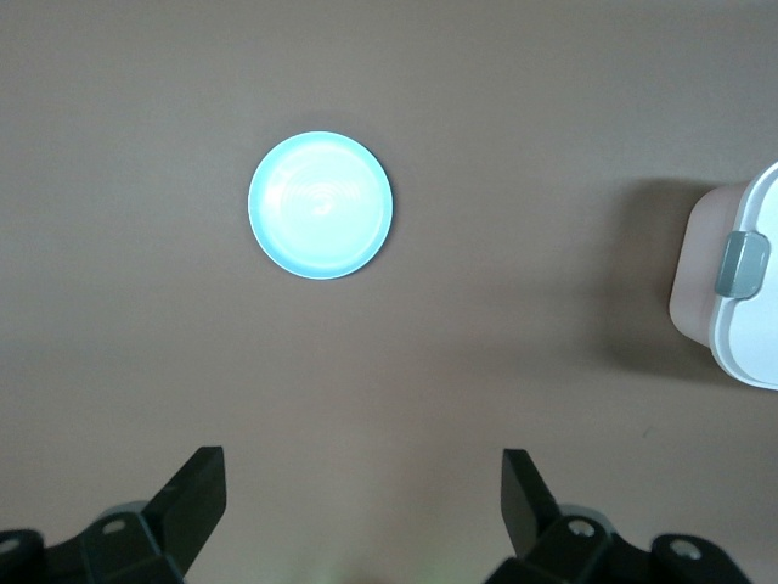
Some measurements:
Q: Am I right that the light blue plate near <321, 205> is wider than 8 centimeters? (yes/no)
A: Yes.
